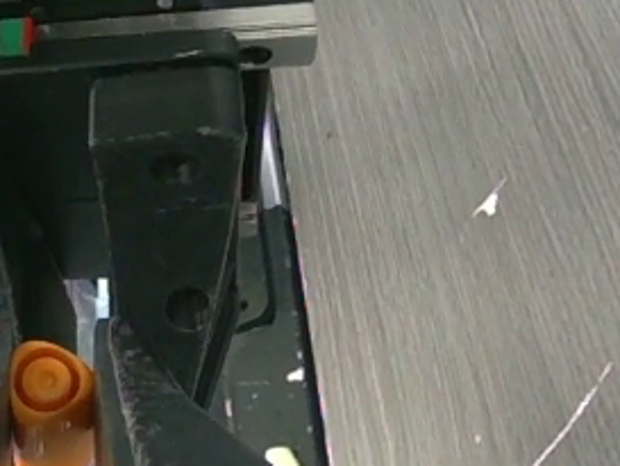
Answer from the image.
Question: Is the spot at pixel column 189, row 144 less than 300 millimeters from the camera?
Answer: yes

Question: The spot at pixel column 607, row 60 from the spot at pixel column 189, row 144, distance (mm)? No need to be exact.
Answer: 398 millimeters

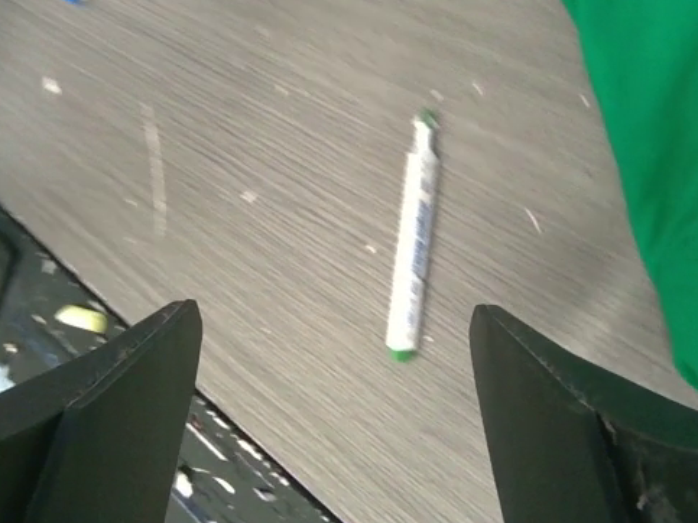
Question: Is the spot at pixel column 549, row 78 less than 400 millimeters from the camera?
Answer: yes

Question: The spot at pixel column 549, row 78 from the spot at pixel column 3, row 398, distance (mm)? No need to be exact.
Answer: 226 millimeters

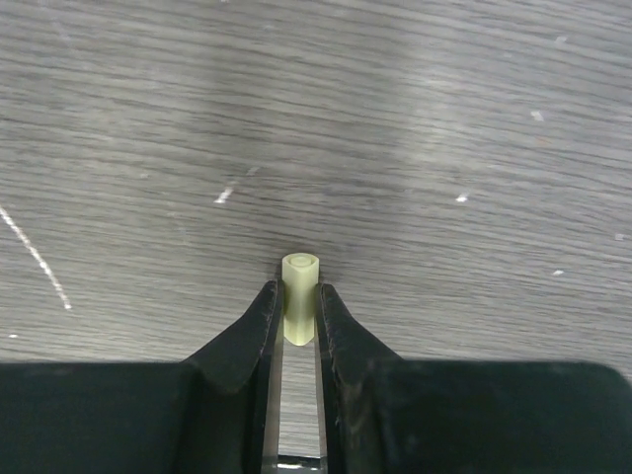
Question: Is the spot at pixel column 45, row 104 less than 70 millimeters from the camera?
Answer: no

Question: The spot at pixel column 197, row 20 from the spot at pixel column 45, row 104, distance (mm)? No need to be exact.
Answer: 52 millimeters

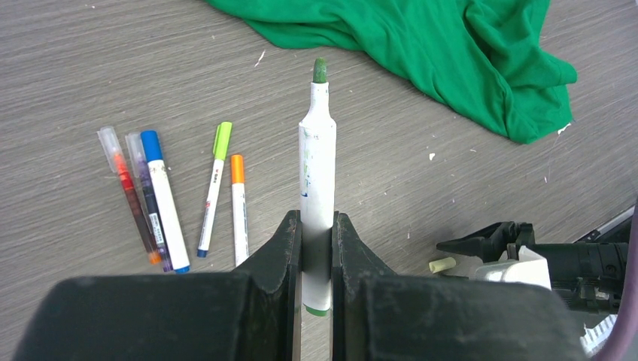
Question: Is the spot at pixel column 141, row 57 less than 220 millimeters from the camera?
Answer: no

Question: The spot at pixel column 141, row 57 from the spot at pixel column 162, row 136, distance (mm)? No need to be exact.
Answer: 88 millimeters

